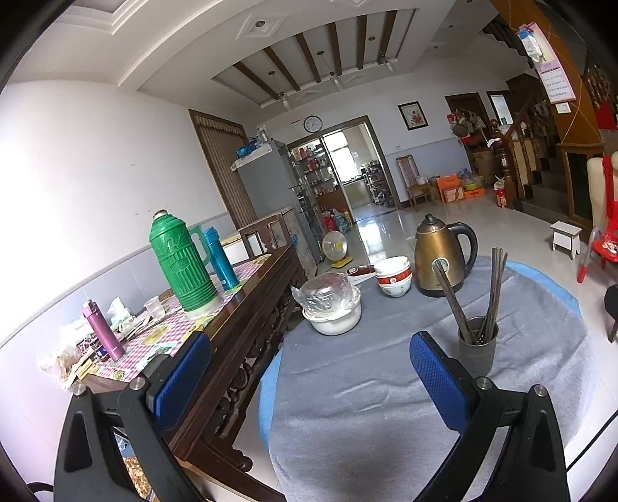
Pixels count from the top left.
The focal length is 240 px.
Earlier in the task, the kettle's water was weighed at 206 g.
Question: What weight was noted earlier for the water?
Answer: 206 g

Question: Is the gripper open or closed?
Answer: The gripper is open.

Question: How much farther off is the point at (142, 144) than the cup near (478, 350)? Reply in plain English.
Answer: The gap is 117.5 centimetres.

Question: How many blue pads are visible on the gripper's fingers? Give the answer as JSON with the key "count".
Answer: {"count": 2}

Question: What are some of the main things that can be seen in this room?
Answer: kettle, bowls, chopsticks, green thermos, table, staircase

